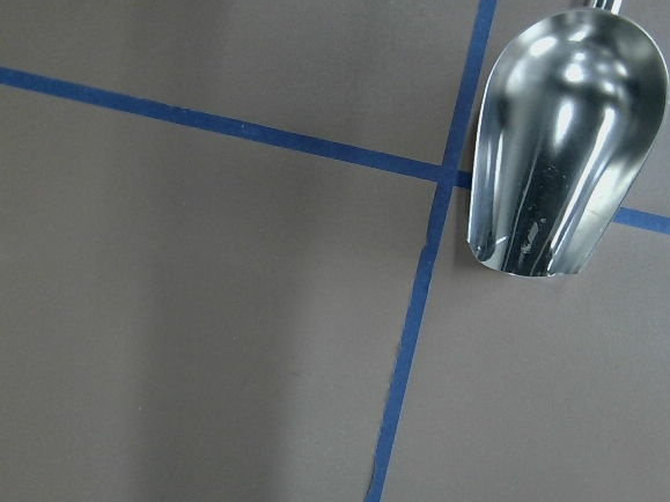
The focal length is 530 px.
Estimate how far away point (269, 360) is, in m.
0.328
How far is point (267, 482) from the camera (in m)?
0.333
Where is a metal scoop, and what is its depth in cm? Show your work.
Position in the image: (567, 135)
Opposite edges: (485, 88), (644, 159)
Span in pixels = √((644 − 485)² + (159 − 88)²) = 174 px
True span ≈ 9.6 cm
Depth = focal length × true span ÷ span in pixels = 530 × 9.6 ÷ 174 = 29.2 cm
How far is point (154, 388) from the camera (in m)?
0.327
